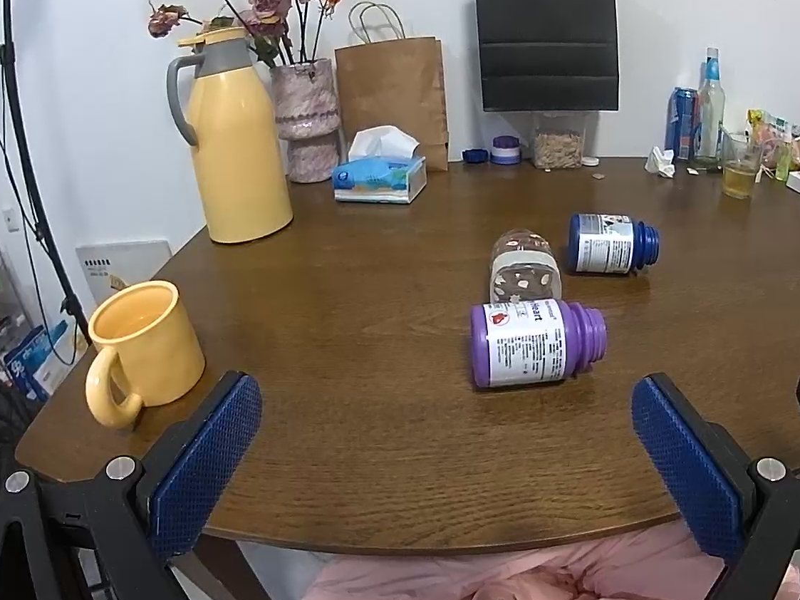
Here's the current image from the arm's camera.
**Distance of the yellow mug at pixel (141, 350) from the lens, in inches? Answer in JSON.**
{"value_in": 11.2}

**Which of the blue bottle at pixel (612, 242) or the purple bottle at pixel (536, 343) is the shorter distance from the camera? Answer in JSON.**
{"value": "purple bottle"}

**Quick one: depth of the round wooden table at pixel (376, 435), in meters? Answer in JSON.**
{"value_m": 0.291}

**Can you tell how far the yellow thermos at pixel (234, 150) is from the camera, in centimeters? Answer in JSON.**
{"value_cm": 54.5}

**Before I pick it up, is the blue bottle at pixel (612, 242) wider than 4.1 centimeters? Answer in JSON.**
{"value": true}

